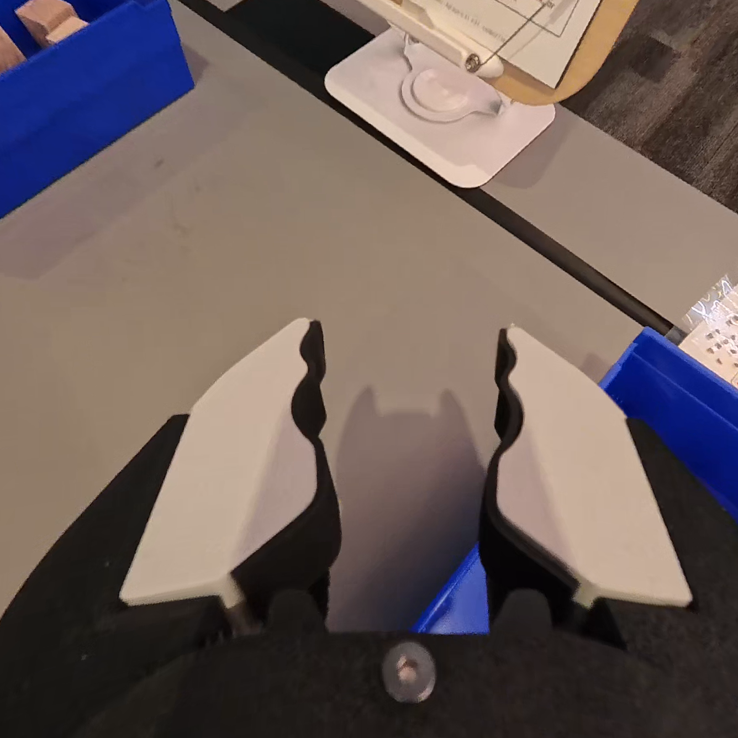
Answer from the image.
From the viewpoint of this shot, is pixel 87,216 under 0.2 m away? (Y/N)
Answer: N
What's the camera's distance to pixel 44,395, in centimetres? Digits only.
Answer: 39.7
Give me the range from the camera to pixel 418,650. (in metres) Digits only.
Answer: 0.051
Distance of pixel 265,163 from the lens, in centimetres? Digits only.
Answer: 46.9
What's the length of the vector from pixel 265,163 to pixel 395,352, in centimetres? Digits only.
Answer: 24.7
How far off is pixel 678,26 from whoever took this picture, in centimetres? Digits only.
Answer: 154.2
